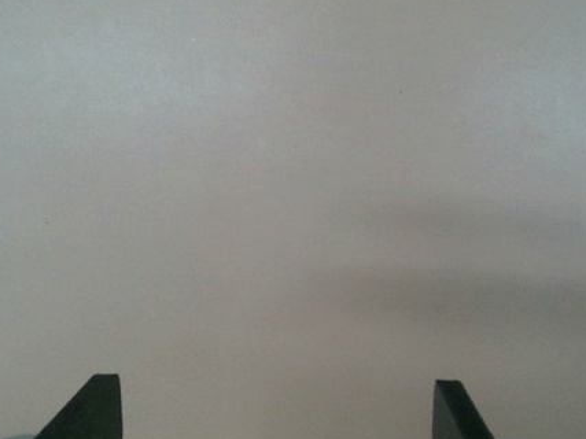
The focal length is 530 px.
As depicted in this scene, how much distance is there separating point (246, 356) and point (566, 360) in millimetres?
402

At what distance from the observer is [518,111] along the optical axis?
61.0cm

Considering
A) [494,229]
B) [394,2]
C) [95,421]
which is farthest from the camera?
[494,229]

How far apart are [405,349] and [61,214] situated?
444 millimetres

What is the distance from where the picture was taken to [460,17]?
0.594 meters

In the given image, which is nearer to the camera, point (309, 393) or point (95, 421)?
point (95, 421)

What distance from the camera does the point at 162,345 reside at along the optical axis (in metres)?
0.656

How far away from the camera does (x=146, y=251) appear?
0.637m

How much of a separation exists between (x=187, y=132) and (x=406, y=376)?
40.0 centimetres

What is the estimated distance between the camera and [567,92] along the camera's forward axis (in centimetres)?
60.7

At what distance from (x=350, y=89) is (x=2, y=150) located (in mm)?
407

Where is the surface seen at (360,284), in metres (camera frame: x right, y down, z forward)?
(0.082, 0.079, 0.643)

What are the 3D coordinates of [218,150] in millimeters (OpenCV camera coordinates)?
(-85, -80, 618)

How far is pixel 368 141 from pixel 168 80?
24.0cm

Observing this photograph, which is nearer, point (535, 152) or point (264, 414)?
point (535, 152)

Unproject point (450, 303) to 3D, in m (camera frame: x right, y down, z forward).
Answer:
(0.194, 0.103, 0.647)

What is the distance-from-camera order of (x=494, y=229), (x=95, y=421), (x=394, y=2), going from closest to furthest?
1. (x=95, y=421)
2. (x=394, y=2)
3. (x=494, y=229)

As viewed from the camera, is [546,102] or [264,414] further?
[264,414]

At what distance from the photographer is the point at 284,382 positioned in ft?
2.176

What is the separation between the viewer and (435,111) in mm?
611

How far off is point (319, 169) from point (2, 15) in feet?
1.291

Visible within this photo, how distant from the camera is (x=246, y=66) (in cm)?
60.3

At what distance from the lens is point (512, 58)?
601mm
